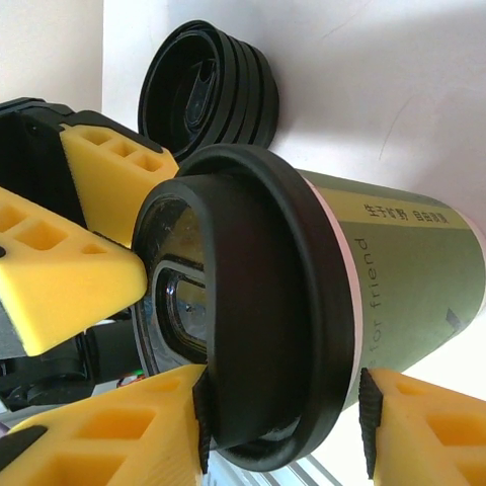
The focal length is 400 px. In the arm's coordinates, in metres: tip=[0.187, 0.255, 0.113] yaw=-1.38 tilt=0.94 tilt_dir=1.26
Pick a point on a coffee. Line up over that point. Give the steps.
Coffee: at (408, 272)
Spot straight below the gripper: (290, 385)
Gap right in the picture ≈ 0.009 m
Gap up in the picture ≈ 0.026 m
Picture right, in the arm's axes = (cos(yaw), sin(yaw)) = (cos(-1.38), sin(-1.38)) = (0.190, -0.982)
Picture up, in the arm's axes = (-sin(yaw), cos(yaw)) = (0.982, 0.190)
Move = gap right · picture right + gap up · picture up = 0.009 · (0.190, -0.982) + 0.026 · (0.982, 0.190) = (0.027, -0.004) m
Goal = tip + move = (0.187, 0.255) + (0.027, -0.004) = (0.214, 0.251) m
Distance to move = √(0.027² + (-0.004)²) = 0.027 m
Lined up to begin with (within 0.02 m)? 0.027 ≥ 0.02, so no
